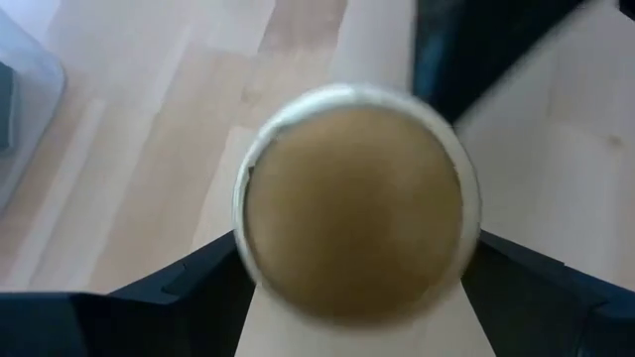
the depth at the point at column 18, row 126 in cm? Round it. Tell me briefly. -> That's 19 centimetres.
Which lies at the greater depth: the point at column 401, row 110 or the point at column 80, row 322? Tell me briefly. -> It would be the point at column 401, row 110.
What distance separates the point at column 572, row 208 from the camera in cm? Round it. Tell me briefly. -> About 18 centimetres.
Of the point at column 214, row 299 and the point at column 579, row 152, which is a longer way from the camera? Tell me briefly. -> The point at column 579, row 152 is deeper.
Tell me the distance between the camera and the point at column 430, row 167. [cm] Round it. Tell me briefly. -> Depth: 8 centimetres.
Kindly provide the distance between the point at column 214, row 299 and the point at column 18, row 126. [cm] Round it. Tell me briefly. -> Around 20 centimetres, point to point.
